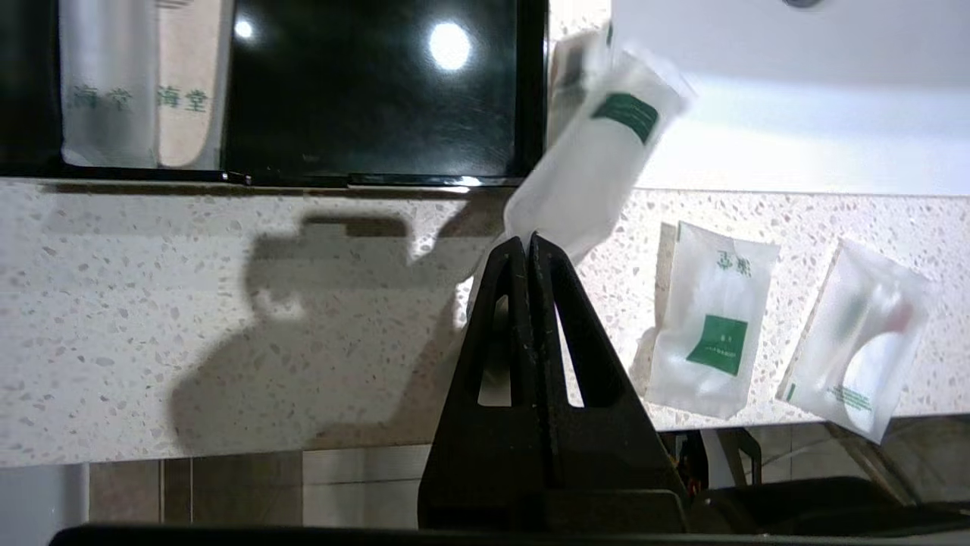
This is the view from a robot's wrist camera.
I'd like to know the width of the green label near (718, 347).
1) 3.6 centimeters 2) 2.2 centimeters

2) 2.2 centimeters

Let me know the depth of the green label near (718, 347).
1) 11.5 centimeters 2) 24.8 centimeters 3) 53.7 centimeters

2) 24.8 centimeters

